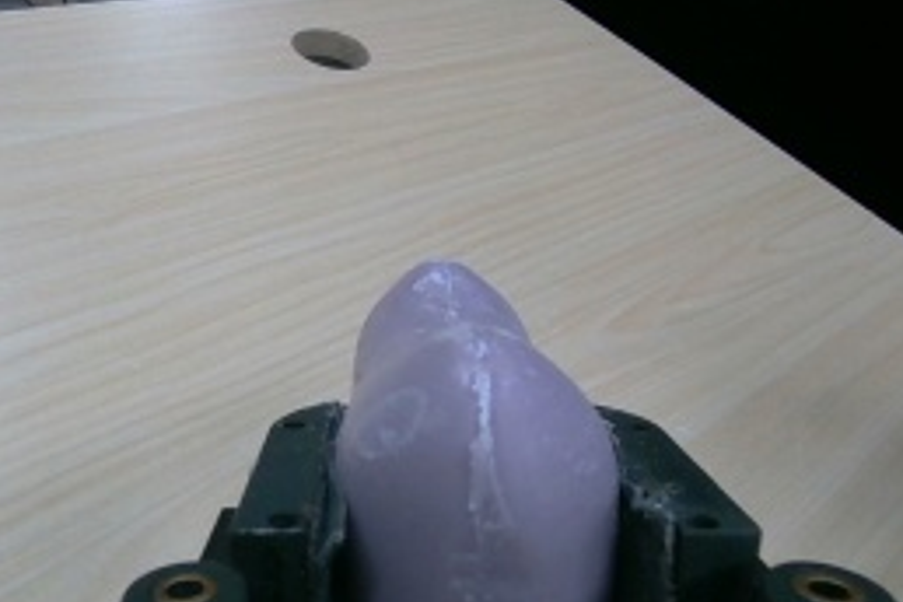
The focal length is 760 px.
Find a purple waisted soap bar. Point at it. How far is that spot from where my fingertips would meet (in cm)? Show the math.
Where the fingertips would meet: pixel (463, 463), depth ≈ 11.4 cm
Purple waisted soap bar: pixel (474, 439), depth ≈ 7.5 cm
Forward = object depth − fingertip depth = 7.5 − 11.4 = -3.9 cm
Right of the fingertips ≈ -0.2 cm
Down from the fingertips ≈ -0.5 cm
Total distance = √(forward² + right² + down²) = √((-3.9)² + (-0.2)² + (-0.5)²) = 3.9 cm
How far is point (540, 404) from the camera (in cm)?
8.0
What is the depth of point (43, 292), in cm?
29.9
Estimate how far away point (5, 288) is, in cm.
29.6
